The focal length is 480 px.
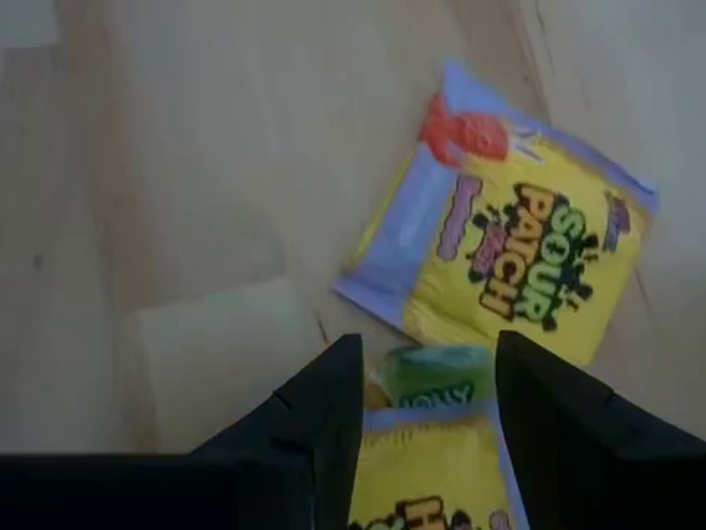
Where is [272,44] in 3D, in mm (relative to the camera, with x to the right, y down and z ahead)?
(-24, -65, 144)

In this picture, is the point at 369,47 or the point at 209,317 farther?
the point at 369,47

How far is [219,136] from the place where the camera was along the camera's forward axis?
0.447 ft

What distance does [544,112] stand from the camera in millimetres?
152

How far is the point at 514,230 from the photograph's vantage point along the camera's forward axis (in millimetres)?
134

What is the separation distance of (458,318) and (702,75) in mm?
130

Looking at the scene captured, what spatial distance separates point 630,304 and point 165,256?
5.35 inches

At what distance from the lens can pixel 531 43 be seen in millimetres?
156

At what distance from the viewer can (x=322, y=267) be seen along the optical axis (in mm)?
133

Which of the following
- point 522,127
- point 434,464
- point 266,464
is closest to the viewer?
point 266,464

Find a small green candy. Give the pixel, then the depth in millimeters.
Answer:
(430,379), 125 millimeters

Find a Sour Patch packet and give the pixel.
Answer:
[502,273]

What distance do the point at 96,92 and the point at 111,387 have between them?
0.080 meters

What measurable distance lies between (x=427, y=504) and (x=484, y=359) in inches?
1.54

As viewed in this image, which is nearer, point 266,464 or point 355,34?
point 266,464

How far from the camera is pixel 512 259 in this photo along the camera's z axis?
13.3cm

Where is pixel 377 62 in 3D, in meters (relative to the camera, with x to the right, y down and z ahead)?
(0.008, -0.062, 0.147)

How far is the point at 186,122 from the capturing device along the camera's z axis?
13.6 cm

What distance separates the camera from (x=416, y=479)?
11.6 cm
